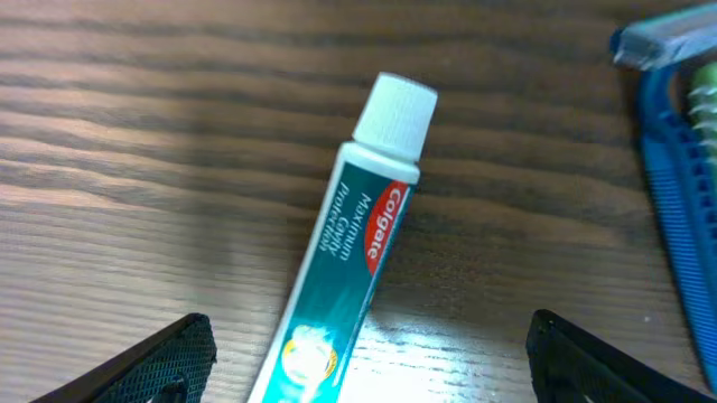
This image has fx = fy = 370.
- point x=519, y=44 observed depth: 10.3 cm.
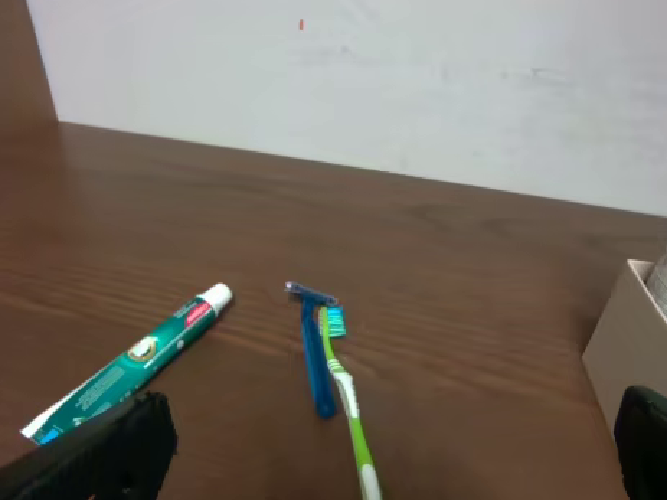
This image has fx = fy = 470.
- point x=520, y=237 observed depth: 49.4 cm.
